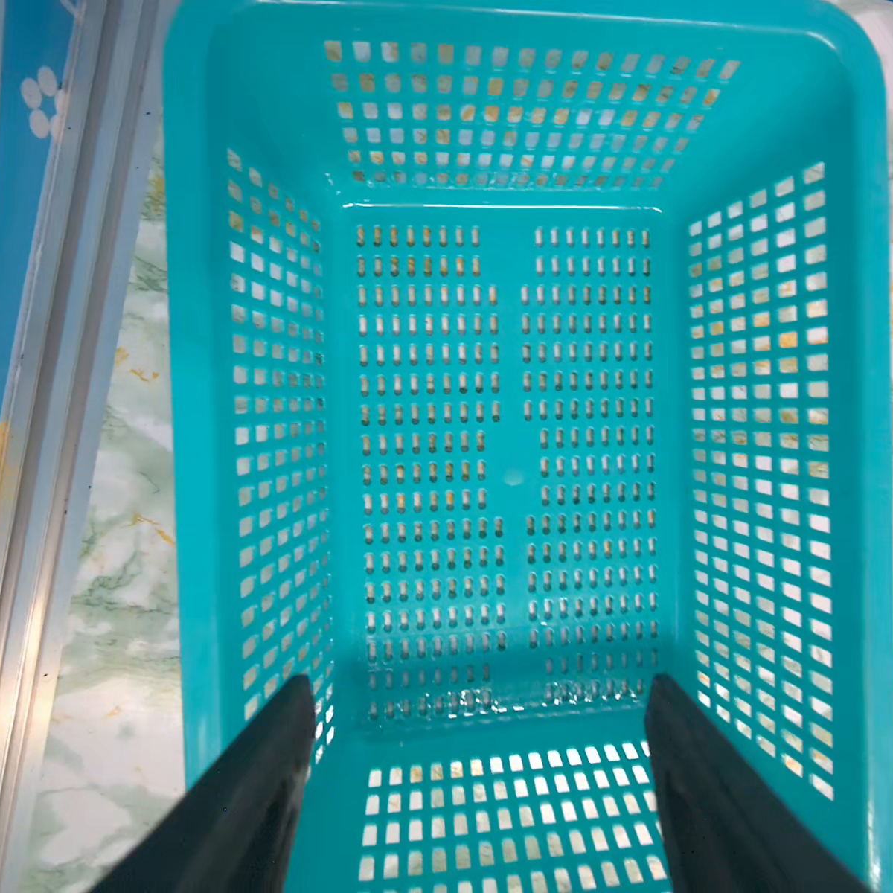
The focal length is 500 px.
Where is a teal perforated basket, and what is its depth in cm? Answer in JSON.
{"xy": [528, 231], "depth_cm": 28.3}
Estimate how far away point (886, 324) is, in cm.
18.8
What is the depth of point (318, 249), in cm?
25.7
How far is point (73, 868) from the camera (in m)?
0.262
